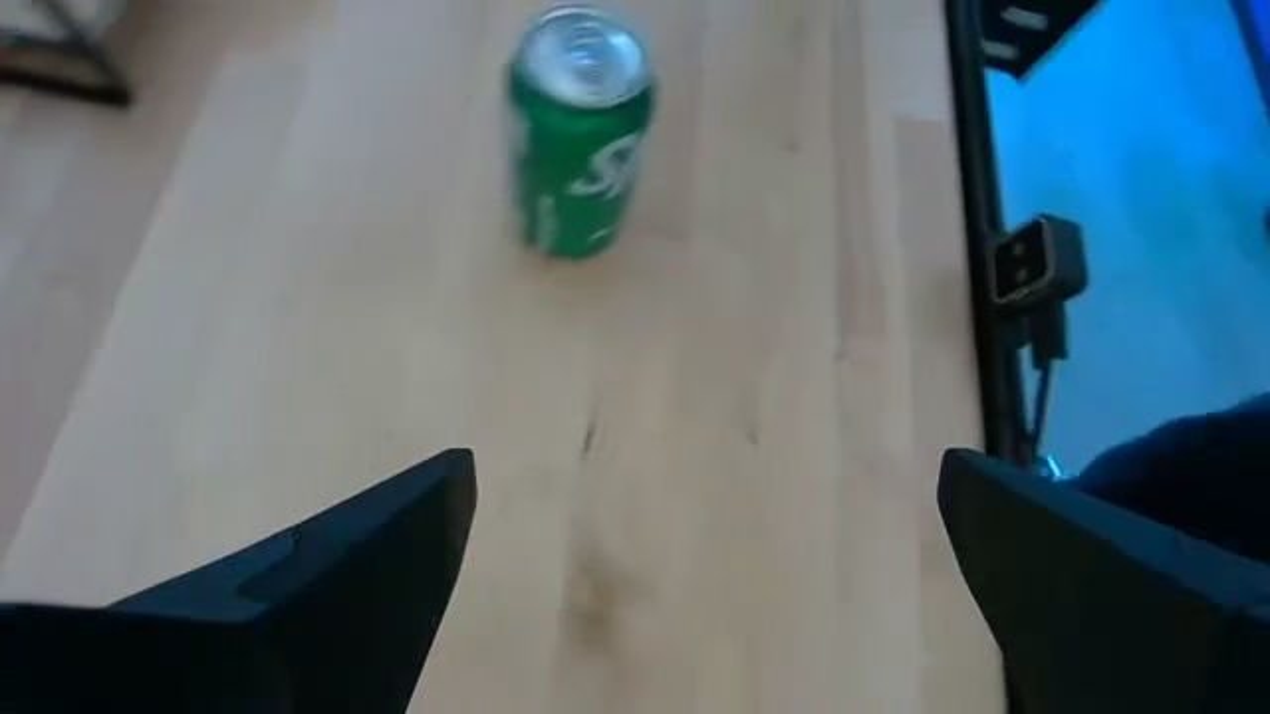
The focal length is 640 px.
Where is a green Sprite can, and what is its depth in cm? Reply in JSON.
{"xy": [580, 72], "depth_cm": 26.6}
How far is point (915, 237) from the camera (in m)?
0.420
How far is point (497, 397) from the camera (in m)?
0.333
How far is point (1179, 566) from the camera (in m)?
0.065
